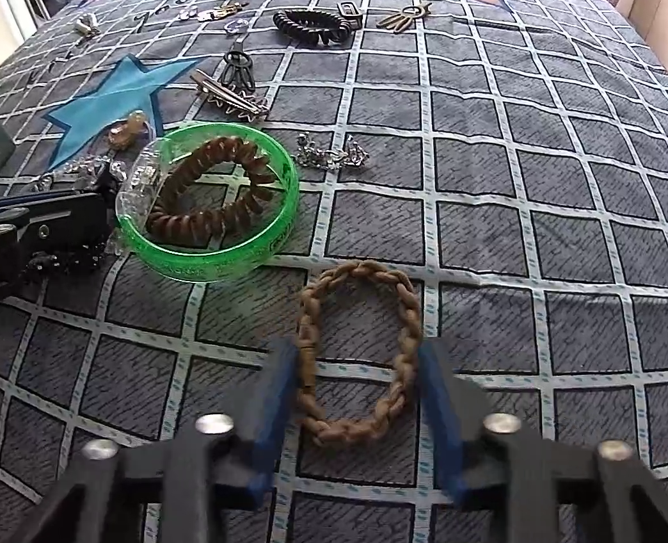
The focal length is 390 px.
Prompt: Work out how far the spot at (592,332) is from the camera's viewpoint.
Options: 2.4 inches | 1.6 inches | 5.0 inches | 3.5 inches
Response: 5.0 inches

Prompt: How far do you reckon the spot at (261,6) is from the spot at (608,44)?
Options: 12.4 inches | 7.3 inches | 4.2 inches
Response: 12.4 inches

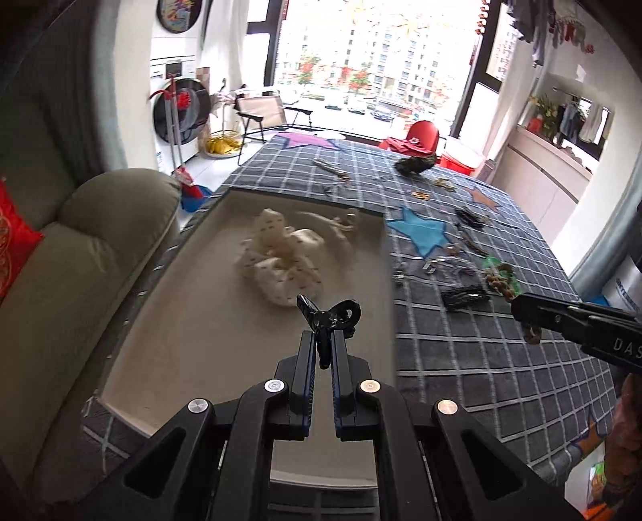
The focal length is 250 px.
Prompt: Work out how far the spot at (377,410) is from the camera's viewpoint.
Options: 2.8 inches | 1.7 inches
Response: 2.8 inches

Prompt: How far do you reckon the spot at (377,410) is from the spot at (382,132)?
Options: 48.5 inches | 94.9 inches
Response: 94.9 inches

